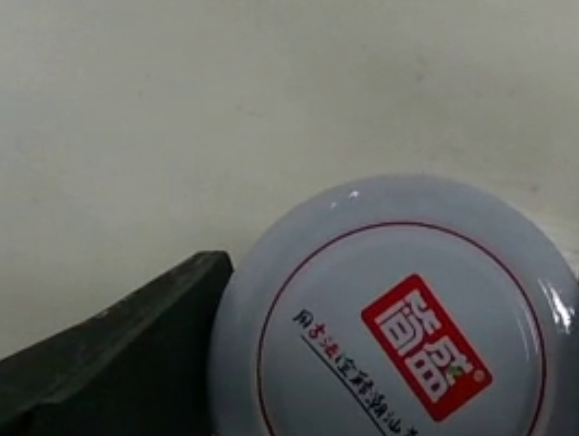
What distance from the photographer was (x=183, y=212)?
23.7 cm

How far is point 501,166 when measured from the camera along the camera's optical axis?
0.227 m

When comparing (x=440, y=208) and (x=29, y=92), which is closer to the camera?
(x=440, y=208)

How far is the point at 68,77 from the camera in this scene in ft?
0.815

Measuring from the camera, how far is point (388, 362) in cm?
12.4

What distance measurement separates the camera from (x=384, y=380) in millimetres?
124

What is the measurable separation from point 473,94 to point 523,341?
12.4 centimetres

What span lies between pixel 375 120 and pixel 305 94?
2.1 cm

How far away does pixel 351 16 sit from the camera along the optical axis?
0.241 metres

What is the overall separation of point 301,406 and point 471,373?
0.025 metres

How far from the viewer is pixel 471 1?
0.777 feet

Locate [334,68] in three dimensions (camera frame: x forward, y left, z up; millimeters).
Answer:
(239, -13, 42)

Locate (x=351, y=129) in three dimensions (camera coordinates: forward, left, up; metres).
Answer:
(0.235, -0.018, 0.024)

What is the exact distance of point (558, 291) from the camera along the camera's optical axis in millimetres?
123

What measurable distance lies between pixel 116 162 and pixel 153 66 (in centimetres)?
2.9

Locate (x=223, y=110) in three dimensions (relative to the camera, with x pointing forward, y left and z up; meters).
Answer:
(0.241, 0.018, 0.030)

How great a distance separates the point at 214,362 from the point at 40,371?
0.038 m

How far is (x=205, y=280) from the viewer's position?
136 millimetres

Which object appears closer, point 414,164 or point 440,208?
point 440,208

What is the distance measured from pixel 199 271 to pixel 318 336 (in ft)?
0.076
